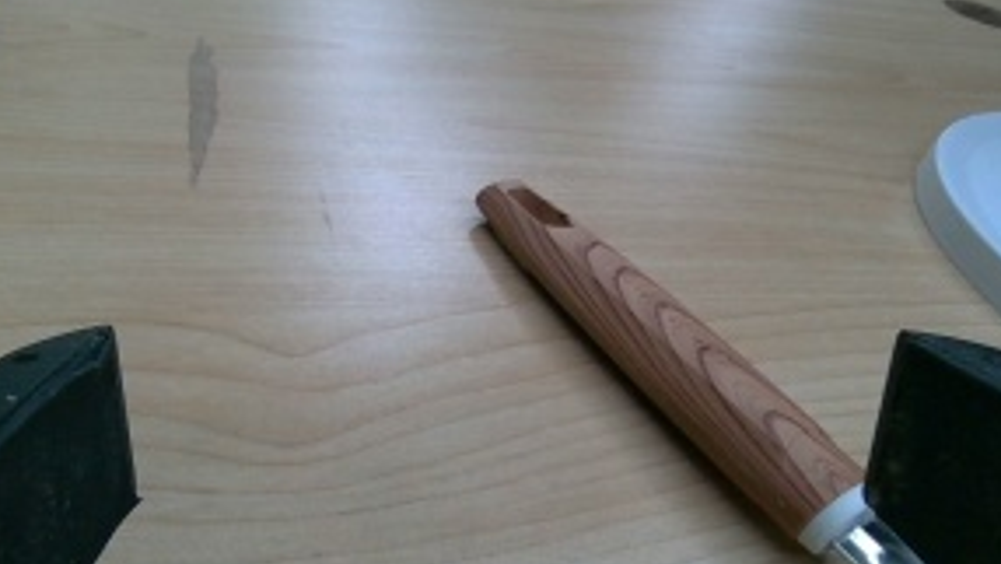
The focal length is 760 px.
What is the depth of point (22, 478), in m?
0.069
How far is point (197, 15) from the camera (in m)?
0.283
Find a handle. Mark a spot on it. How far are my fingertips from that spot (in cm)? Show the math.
Where the fingertips would meet: pixel (488, 357), depth ~ 11.2 cm
Handle: pixel (659, 352), depth ~ 16.7 cm
Ahead = object depth - fingertip depth = 16.7 - 11.2 = 5.5 cm
Right of the fingertips ~ 4.3 cm
Down from the fingertips ~ 0.0 cm
Straight-line distance = sqrt(ahead**2 + right**2 + down**2) = sqrt(5.5**2 + 4.3**2 + 0.0**2) = 7.0 cm
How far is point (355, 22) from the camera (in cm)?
30.0
